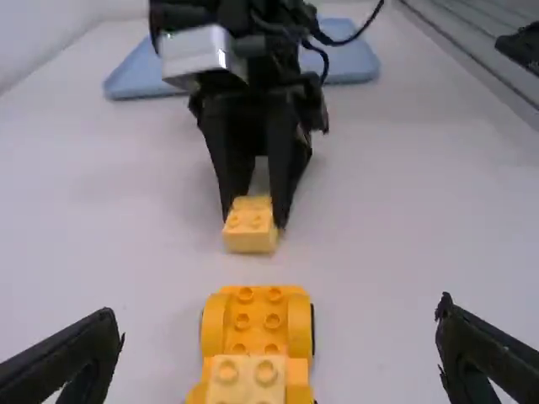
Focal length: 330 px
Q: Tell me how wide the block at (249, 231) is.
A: ~3.3 centimetres.
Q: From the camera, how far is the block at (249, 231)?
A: ~22.0 centimetres.
